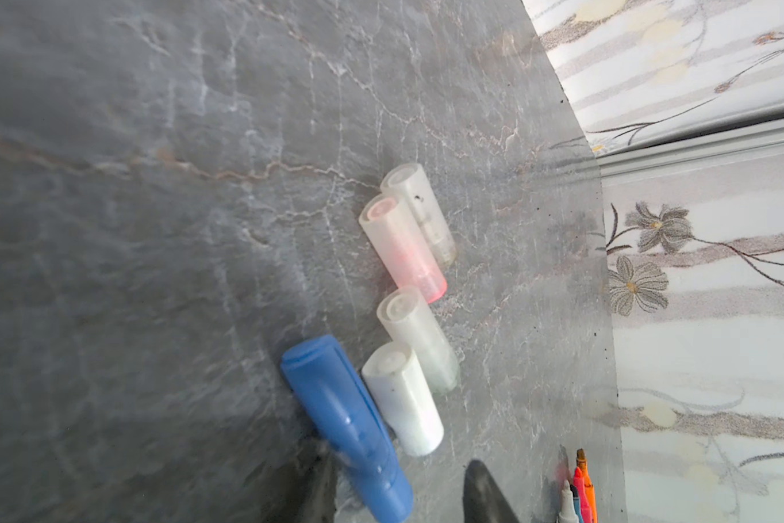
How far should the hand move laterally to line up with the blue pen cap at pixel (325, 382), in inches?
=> Roughly 0.6 in to the left for the blue pen cap at pixel (325, 382).
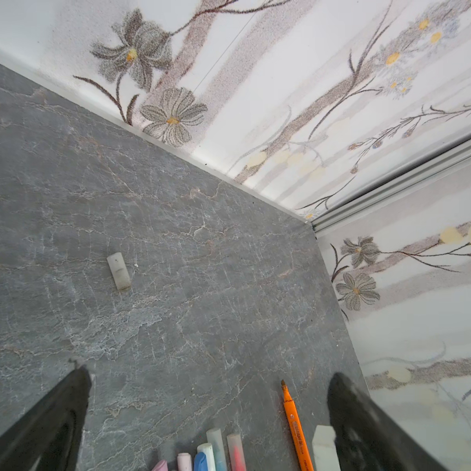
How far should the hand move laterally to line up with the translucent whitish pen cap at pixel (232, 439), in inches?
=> Roughly 1.2 in to the right for the translucent whitish pen cap at pixel (232, 439).
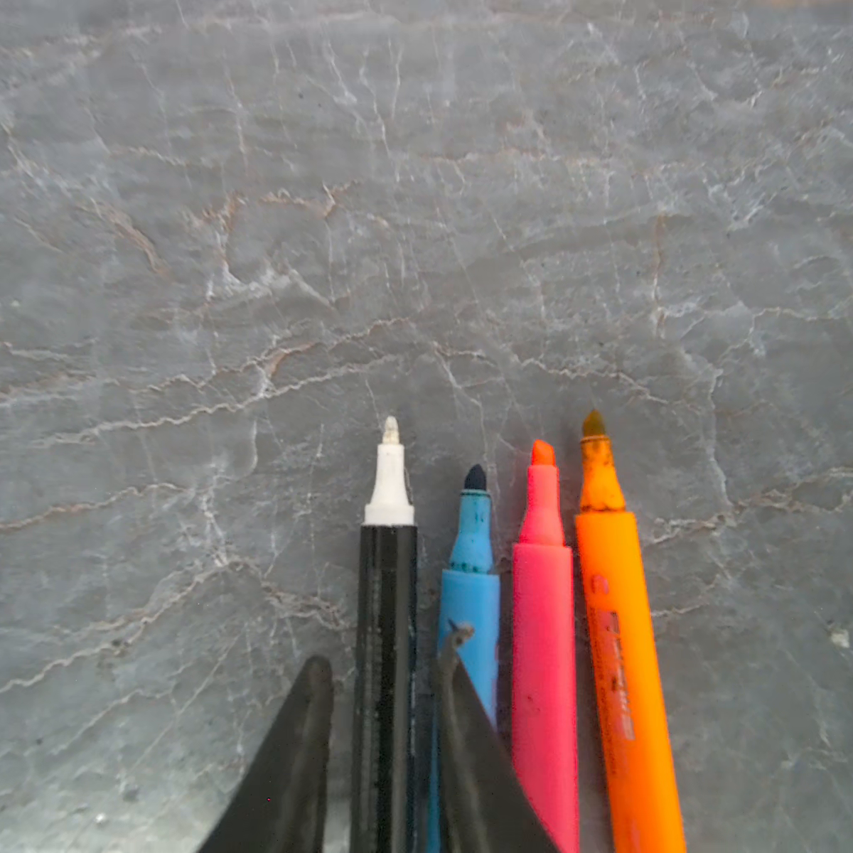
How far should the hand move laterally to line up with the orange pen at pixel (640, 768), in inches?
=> Roughly 2.4 in to the right for the orange pen at pixel (640, 768).
